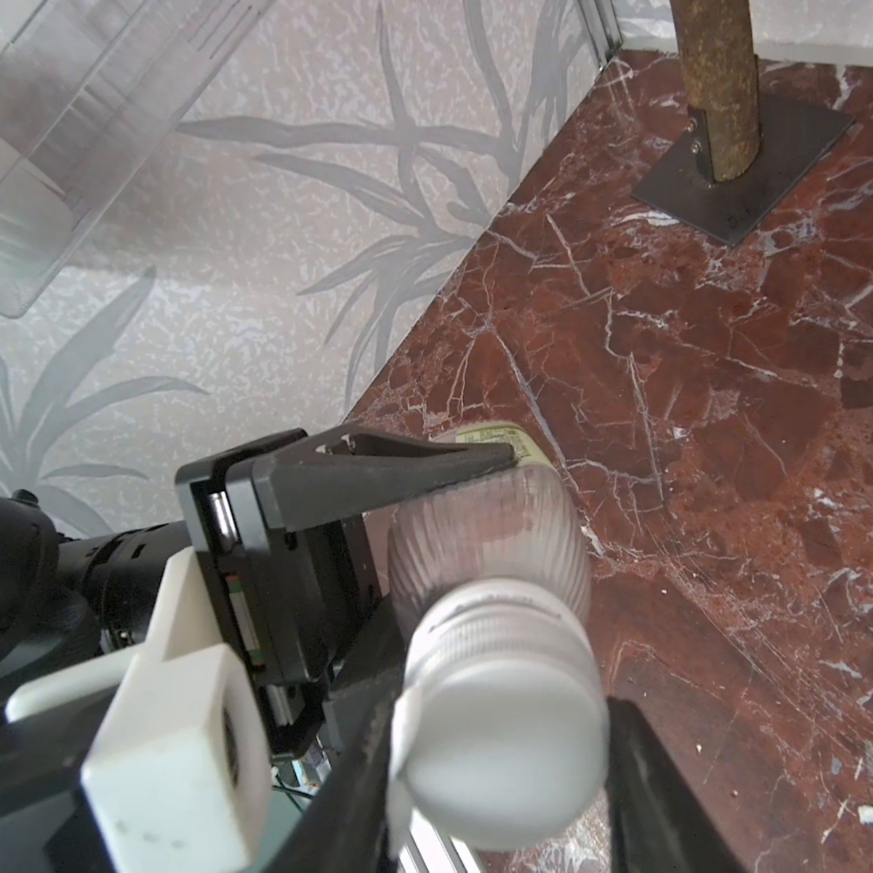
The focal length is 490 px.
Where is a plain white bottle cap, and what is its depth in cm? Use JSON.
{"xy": [497, 759], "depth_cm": 8.1}
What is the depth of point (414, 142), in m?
0.60
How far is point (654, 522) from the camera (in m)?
0.40
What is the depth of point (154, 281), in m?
0.52
